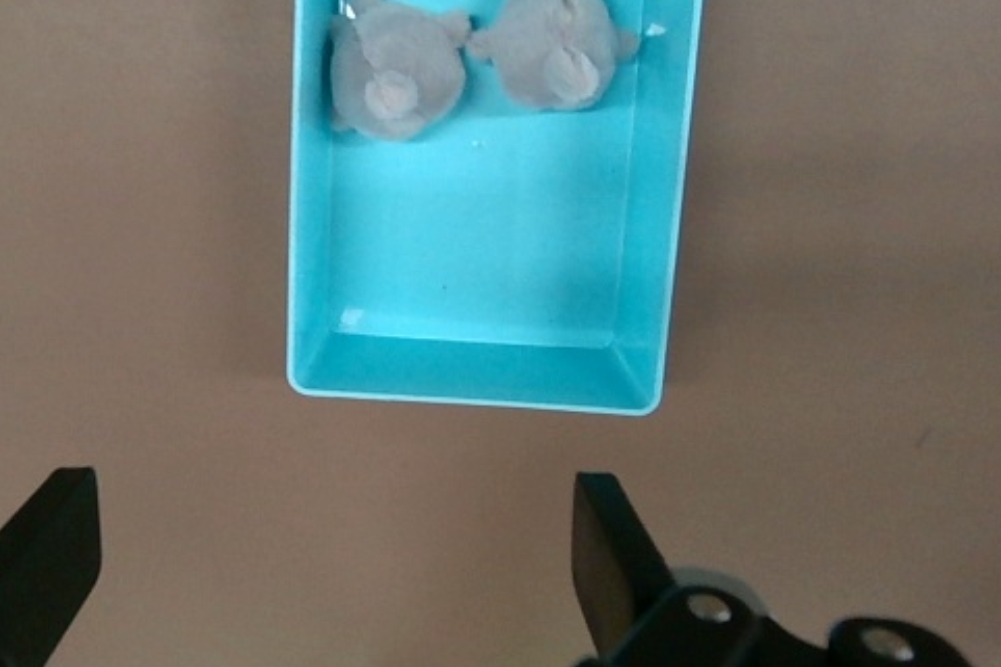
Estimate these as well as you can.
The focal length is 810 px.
the on-screen vertical direction for getting the small grey plush toy seen at (395, 65) to the blue container seen at (484, 258) is down
In the frame, the small grey plush toy seen at (395, 65) relative to the small pinkish-grey plush toy seen at (553, 44) is on the left.
To get to the spot where the small pinkish-grey plush toy seen at (553, 44) is, the blue container seen at (484, 258) should go, by the camera's axes, 30 millimeters to the right, 139 millimeters up and 108 millimeters back.
